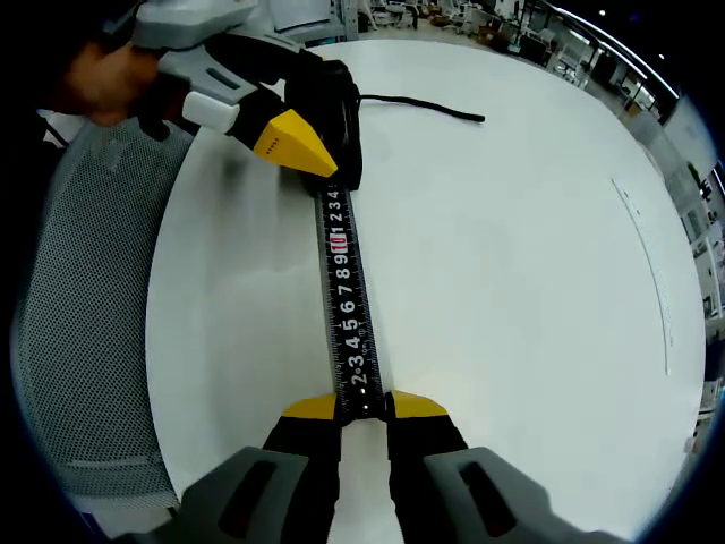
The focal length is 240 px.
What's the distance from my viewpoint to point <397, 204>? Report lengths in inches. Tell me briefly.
The camera is 6 inches from point <397, 204>.
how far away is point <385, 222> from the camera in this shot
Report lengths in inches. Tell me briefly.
I'd estimate 6 inches.
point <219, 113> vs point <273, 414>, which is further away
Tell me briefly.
Point <273, 414> is the more distant one.
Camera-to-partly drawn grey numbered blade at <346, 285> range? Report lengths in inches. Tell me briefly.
About 5 inches from the camera.
